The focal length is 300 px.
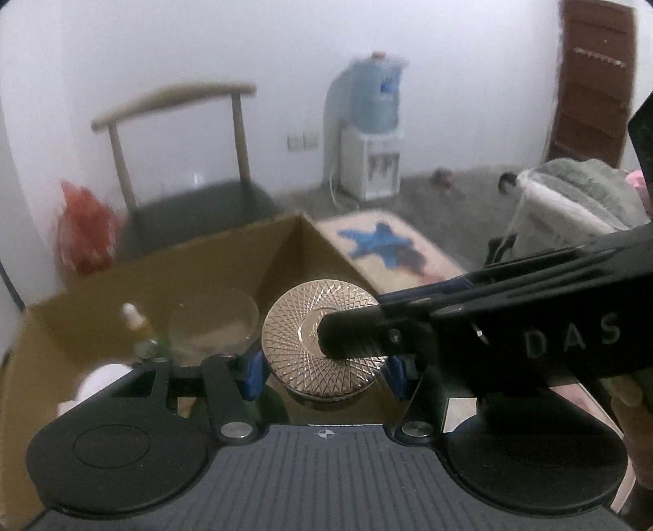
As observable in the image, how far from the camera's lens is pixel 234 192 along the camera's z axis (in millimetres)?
762

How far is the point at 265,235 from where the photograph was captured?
0.975ft

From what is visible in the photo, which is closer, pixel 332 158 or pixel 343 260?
pixel 343 260

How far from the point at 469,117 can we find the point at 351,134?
3.208ft

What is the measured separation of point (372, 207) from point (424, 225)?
0.295m

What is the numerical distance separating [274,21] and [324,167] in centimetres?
89.1

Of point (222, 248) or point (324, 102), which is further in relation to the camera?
point (324, 102)

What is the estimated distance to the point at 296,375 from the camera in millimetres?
123

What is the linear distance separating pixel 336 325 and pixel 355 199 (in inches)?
63.11

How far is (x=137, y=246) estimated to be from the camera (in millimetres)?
563

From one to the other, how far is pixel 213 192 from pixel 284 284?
0.563 meters

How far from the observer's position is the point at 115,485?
3.6cm

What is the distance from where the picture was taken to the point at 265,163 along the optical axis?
61.10 inches

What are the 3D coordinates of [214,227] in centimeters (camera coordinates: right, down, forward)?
(-25.1, -10.1, 61.7)

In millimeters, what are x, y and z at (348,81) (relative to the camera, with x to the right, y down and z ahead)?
(84, -1035, 1416)

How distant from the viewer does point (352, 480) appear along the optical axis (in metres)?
0.049

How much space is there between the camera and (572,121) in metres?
1.936

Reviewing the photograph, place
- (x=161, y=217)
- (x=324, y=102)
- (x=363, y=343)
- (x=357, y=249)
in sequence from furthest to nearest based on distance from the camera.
(x=324, y=102) → (x=161, y=217) → (x=357, y=249) → (x=363, y=343)

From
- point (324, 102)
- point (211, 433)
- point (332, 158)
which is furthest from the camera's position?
point (332, 158)

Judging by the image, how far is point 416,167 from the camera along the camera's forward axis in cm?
188.8

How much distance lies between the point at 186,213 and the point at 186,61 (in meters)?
0.974

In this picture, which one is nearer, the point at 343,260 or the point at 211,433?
the point at 211,433

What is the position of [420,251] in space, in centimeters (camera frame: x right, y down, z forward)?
(13.2, -3.5, 45.0)
